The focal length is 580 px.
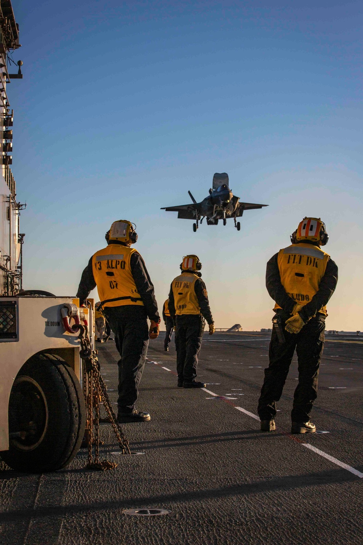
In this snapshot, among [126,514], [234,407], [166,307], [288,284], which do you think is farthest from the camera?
[166,307]

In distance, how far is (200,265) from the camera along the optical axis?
11102 millimetres

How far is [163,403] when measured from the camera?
7938mm

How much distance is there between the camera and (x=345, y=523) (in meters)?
3.25

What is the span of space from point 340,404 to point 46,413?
4.95m

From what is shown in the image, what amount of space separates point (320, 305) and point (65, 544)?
12.7 ft

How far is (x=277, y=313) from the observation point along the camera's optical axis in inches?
250

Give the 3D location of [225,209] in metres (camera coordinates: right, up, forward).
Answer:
(3.43, 4.83, 44.78)

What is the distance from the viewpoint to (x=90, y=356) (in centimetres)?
442

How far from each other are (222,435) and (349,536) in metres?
2.77

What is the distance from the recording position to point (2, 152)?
10016 millimetres

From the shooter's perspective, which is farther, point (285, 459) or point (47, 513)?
point (285, 459)

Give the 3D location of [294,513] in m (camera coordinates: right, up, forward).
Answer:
(0.66, -1.41, 3.39)

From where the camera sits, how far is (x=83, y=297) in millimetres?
6941

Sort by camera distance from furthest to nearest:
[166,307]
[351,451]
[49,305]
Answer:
[166,307], [351,451], [49,305]

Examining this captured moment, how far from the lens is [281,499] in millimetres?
3672

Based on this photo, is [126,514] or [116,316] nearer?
[126,514]

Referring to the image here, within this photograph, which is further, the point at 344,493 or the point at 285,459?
the point at 285,459

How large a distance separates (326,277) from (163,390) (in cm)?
420

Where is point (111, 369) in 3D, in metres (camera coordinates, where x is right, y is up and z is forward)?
(-1.61, -2.24, 13.40)

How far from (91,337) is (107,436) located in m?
1.13

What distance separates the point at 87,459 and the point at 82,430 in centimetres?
62

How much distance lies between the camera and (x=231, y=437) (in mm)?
5648
